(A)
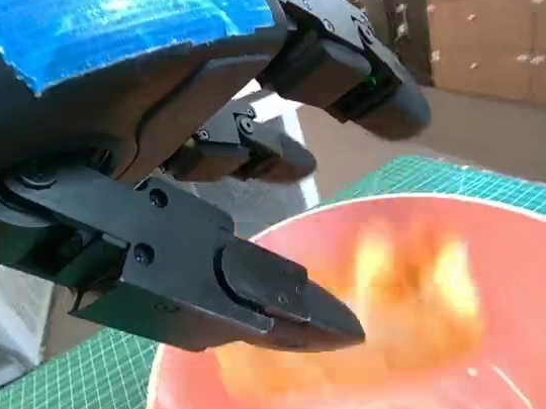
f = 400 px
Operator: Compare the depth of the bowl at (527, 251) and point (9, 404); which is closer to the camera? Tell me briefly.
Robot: The nearer one is the bowl at (527, 251).
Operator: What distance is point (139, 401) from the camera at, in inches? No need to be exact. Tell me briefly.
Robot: Point (139, 401) sits about 11 in away.
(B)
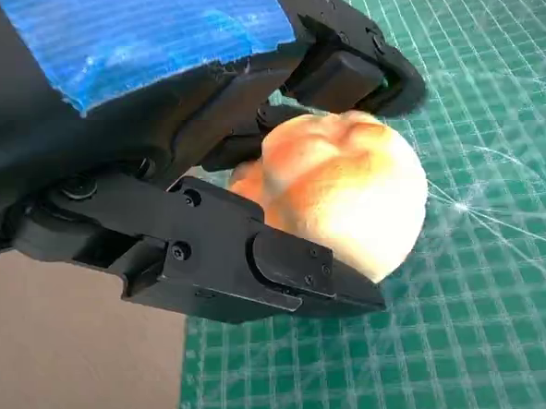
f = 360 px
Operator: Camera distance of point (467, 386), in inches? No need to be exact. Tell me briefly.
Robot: About 5 in.
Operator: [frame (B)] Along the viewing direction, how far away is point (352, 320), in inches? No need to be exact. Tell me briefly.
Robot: That's 5 in.
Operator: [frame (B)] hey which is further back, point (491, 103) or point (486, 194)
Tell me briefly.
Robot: Probably point (491, 103).
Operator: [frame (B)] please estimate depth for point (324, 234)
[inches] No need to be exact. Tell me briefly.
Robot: 4 in, roughly.
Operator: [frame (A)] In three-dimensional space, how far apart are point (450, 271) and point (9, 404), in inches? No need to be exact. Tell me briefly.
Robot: My estimate is 13 in.
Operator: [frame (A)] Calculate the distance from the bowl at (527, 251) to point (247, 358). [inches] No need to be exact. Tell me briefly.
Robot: Estimated: 6 in.
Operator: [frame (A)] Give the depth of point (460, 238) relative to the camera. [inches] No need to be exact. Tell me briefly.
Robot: Roughly 9 in from the viewpoint.
